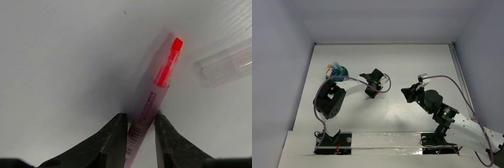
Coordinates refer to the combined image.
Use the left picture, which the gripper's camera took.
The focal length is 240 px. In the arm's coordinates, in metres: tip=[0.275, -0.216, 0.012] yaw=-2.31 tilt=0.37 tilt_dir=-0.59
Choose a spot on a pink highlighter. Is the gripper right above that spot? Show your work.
Pink highlighter: pixel (148, 102)
Where the gripper would land: (139, 118)
Offset right in the picture ≈ 0.006 m
Offset up in the picture ≈ 0.016 m
Picture right, in the arm's axes = (cos(yaw), sin(yaw)) = (cos(-2.31), sin(-2.31)) = (-0.674, -0.739)
Picture up, in the arm's axes = (-sin(yaw), cos(yaw)) = (0.739, -0.674)
Move = offset right * picture right + offset up * picture up = 0.006 * (-0.674, -0.739) + 0.016 * (0.739, -0.674) = (0.008, -0.015) m
Goal = tip + move = (0.275, -0.216) + (0.008, -0.015) = (0.283, -0.231) m
Length of the move = sqrt(0.008^2 + (-0.015)^2) = 0.017 m
Lined up (within 0.02 m)? 0.017 < 0.02, so yes
